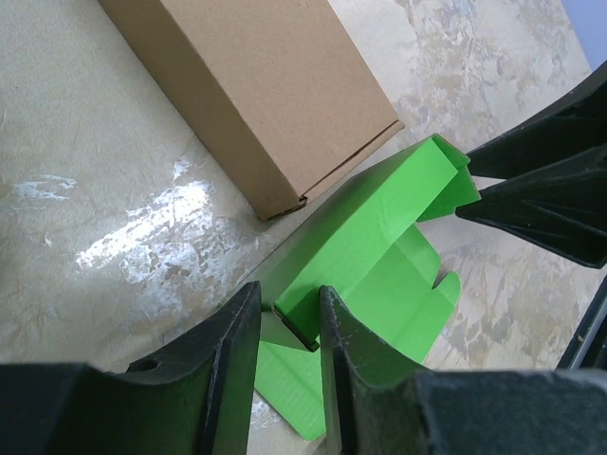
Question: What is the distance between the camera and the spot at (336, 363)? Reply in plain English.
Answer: The camera sees the spot at (336, 363) at a depth of 0.076 m.

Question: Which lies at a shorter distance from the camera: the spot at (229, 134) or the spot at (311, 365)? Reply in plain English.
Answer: Looking at the spot at (229, 134) and the spot at (311, 365), the camera sits closer to the spot at (229, 134).

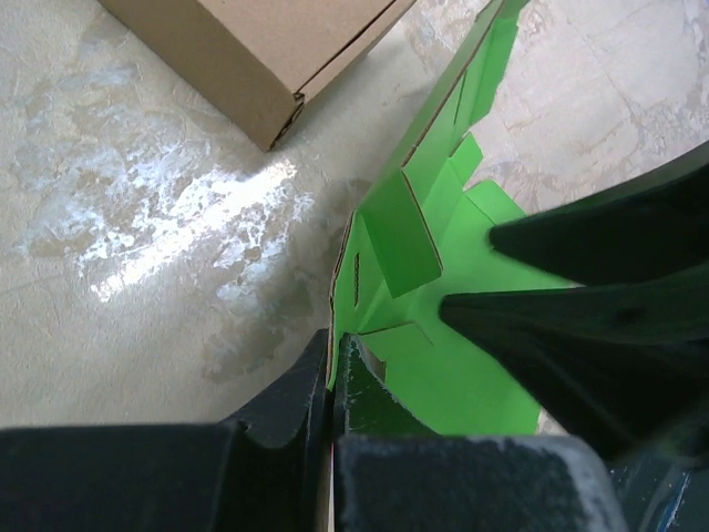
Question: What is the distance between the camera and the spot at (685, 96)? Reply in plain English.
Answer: The camera sees the spot at (685, 96) at a depth of 0.403 m.

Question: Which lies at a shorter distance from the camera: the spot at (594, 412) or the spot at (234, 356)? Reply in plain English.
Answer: Looking at the spot at (594, 412) and the spot at (234, 356), the camera sits closer to the spot at (594, 412).

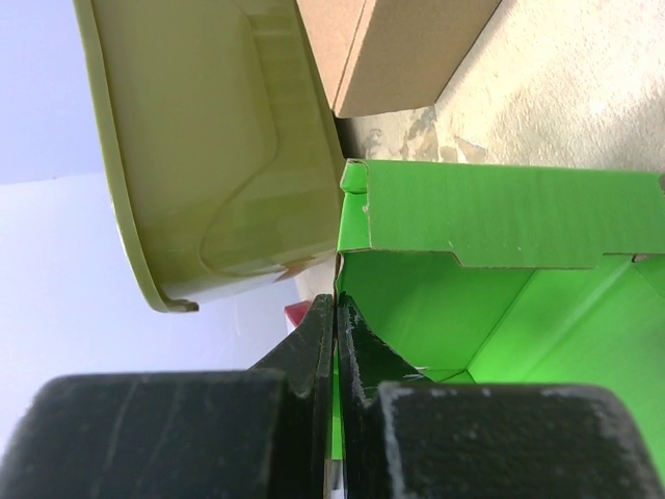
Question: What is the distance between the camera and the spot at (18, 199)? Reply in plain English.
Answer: The camera sees the spot at (18, 199) at a depth of 0.726 m.

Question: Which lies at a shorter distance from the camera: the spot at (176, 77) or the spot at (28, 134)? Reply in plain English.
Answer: Looking at the spot at (176, 77) and the spot at (28, 134), the camera sits closer to the spot at (176, 77).

